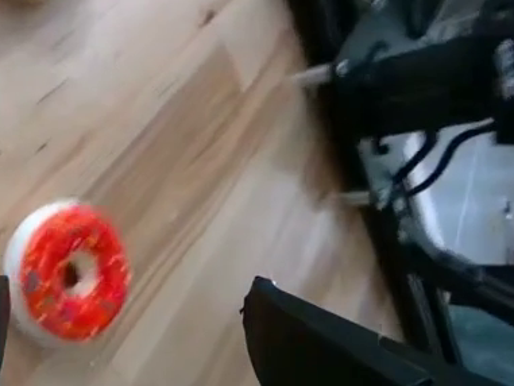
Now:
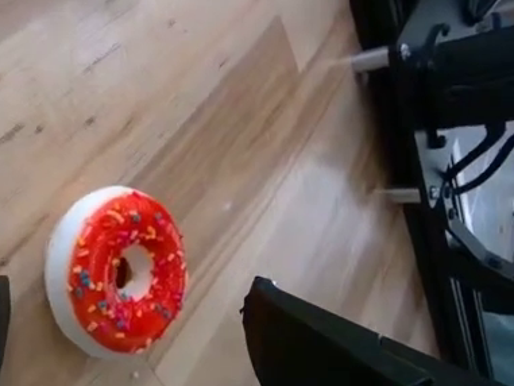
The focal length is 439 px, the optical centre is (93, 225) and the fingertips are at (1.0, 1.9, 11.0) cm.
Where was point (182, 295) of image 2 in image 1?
[127, 292]
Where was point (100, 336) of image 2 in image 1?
[51, 328]
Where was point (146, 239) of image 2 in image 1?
[89, 246]
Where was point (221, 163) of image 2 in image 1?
[167, 178]
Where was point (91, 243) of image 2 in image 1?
[39, 250]
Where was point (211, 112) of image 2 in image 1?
[156, 132]
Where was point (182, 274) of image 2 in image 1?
[124, 275]
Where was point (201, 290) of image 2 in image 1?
[153, 288]
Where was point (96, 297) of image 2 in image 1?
[44, 295]
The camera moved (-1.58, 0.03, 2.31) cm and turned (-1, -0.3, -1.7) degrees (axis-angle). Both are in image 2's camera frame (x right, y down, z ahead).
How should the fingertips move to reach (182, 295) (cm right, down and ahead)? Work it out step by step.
Match in image 1: (127, 292)
Lens distortion: small
With the camera's turn undone = (127, 292) rotated by (1, 0.3, 1.7) degrees = (127, 285)
Parallax in x = 127 - 182 = -55 px
Pixels from centre = 127 - 93 = 34 px
Depth = (focal length * move right - pixels from centre * move ahead) / parallax = (439 * (-1.58) - 34 * 2.31) / (-55) = (-693.62 - 78.54) / (-55) = -772.16 / (-55) = 14.0 cm
Right of the camera = (x - centre x) * depth / focal length = (182 - 93) * 14.0 / 439 = 2.8 cm
Down from the camera = (y - centre y) * depth / focal length = (295 - 225) * 14.0 / 439 = 2.2 cm
Offset = (right, down, depth) - fingertips = (2.8, 2.2, 14.0) - (1.0, 1.9, 11.0) = (1.8, 0.3, 3.0) cm
Between the fingers? no
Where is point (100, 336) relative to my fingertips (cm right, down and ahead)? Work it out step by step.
Match in image 1: (51, 328)
Lens distortion: small
With the camera's turn undone = (51, 328) rotated by (1, 0.3, 1.7) degrees = (51, 319)
Parallax in x = 51 - 100 = -49 px
Pixels from centre = 51 - 93 = -42 px
Depth = (focal length * move right - pixels from centre * move ahead) / parallax = (439 * (-1.58) - (-42) * 2.31) / (-49) = (-693.62 - (-97.02)) / (-49) = -596.6 / (-49) = 12.2 cm
Right of the camera = (x - centre x) * depth / focal length = (100 - 93) * 12.2 / 439 = 0.2 cm
Down from the camera = (y - centre y) * depth / focal length = (336 - 225) * 12.2 / 439 = 3.1 cm
Offset = (right, down, depth) - fingertips = (0.2, 3.1, 12.2) - (1.0, 1.9, 11.0) = (-0.8, 1.2, 1.2) cm
Between the fingers? maybe
